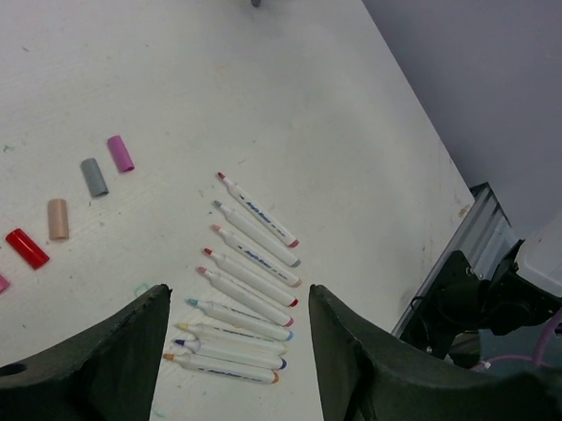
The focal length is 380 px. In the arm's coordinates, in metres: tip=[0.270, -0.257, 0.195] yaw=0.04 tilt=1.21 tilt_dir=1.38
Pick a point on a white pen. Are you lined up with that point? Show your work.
White pen: pixel (236, 191)
Where the gripper would land, going straight down: (131, 315)
Error right in the image ≈ 0.088 m
Error up in the image ≈ 0.126 m
Image right, in the arm's axes = (cos(yaw), sin(yaw)) = (cos(0.04), sin(0.04)) = (0.999, 0.040)
Image up, in the arm's axes = (-sin(yaw), cos(yaw)) = (-0.040, 0.999)
Move = error right × image right + error up × image up = 0.088 × (0.999, 0.040) + 0.126 × (-0.040, 0.999) = (0.083, 0.129) m
Goal = tip + move = (0.270, -0.257) + (0.083, 0.129) = (0.353, -0.128) m
Length of the move = √(0.083² + 0.129²) = 0.153 m
Lined up (within 0.02 m)? 0.153 ≥ 0.02, so no
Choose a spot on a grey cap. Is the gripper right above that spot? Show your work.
Grey cap: pixel (89, 166)
Where the gripper would land, going straight down: (131, 315)
Error right in the image ≈ -0.048 m
Error up in the image ≈ 0.116 m
Image right, in the arm's axes = (cos(yaw), sin(yaw)) = (cos(0.04), sin(0.04)) = (0.999, 0.040)
Image up, in the arm's axes = (-sin(yaw), cos(yaw)) = (-0.040, 0.999)
Move = error right × image right + error up × image up = -0.048 × (0.999, 0.040) + 0.116 × (-0.040, 0.999) = (-0.053, 0.114) m
Goal = tip + move = (0.270, -0.257) + (-0.053, 0.114) = (0.217, -0.143) m
Length of the move = √((-0.053)² + 0.114²) = 0.126 m
Lined up (within 0.02 m)? 0.126 ≥ 0.02, so no
